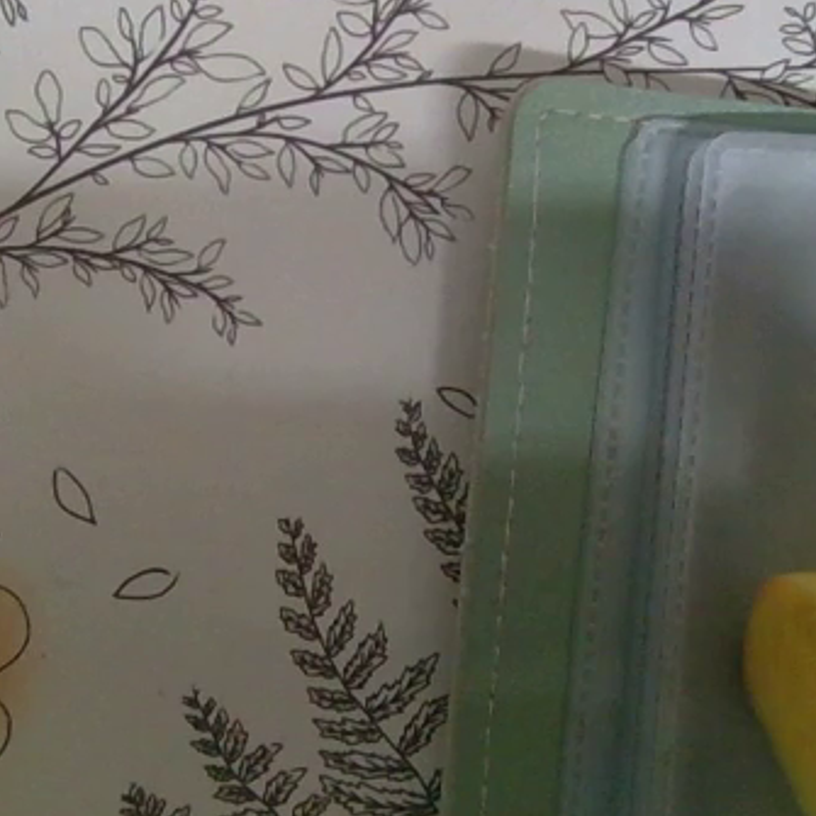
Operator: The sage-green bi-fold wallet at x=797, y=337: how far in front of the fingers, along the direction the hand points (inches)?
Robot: 0.4 in
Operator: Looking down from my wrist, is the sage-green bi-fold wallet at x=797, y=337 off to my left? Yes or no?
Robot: no
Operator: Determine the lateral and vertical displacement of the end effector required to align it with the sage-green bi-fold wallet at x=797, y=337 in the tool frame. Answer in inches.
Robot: right 1.7 in, then up 1.0 in
